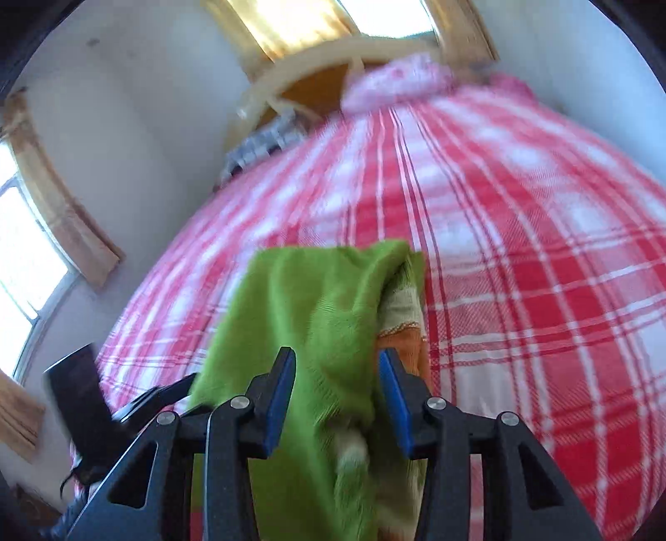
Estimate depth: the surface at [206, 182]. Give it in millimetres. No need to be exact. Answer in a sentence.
Seen from the camera, the surface at [206, 182] lies at a depth of 1789 millimetres.
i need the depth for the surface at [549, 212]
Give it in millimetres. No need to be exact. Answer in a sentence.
The z-distance from the camera to the surface at [549, 212] is 198 millimetres.
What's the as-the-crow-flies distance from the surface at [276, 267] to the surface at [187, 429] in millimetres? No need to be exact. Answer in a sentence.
In the real scene, the surface at [276, 267] and the surface at [187, 429] are separated by 229 millimetres, point to point.
